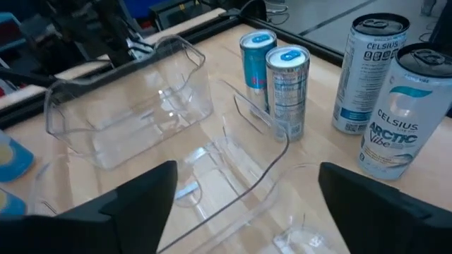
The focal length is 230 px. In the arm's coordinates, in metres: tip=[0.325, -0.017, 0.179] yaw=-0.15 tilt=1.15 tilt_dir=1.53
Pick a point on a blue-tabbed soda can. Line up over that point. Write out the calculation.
Blue-tabbed soda can: at (258, 41)
Spot straight below the gripper: below the image
Gap right in the image ~ 0.019 m
Gap up in the image ~ 0.244 m
Image right, in the arm's axes = (cos(yaw), sin(yaw)) = (cos(-0.15), sin(-0.15)) = (0.989, -0.149)
Image up, in the arm's axes = (-sin(yaw), cos(yaw)) = (0.149, 0.989)
Move = gap right * image right + gap up * image up = 0.019 * (0.989, -0.149) + 0.244 * (0.149, 0.989) = (0.055, 0.238) m
Goal = tip + move = (0.325, -0.017) + (0.055, 0.238) = (0.380, 0.221) m
Length of the move = sqrt(0.055**2 + 0.238**2) = 0.244 m
Lined up already (within 0.02 m)? 0.244 >= 0.02, so no
